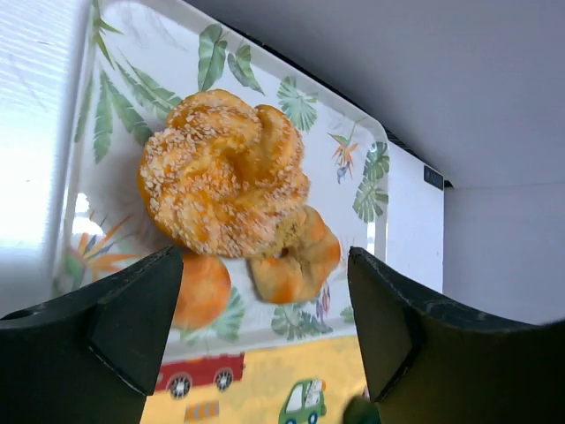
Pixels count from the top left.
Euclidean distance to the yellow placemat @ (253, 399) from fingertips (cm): 27.7
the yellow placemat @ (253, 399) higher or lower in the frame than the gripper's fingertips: lower
